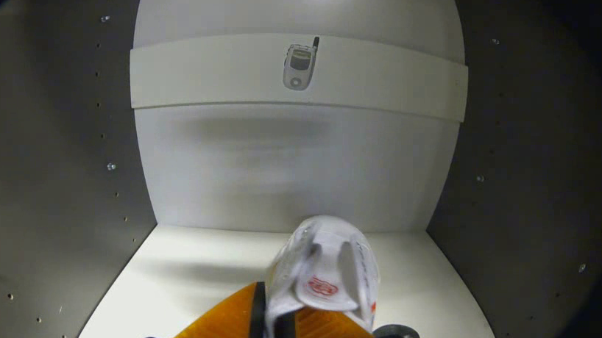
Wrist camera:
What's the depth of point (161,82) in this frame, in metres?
approx. 0.183 metres
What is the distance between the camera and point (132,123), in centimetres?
approx. 19.6 centimetres
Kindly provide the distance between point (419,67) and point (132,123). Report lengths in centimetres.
approx. 28.5 centimetres
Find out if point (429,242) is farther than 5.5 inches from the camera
yes
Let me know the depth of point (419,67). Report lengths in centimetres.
approx. 18.9 centimetres
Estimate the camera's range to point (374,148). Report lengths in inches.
approx. 8.8 inches
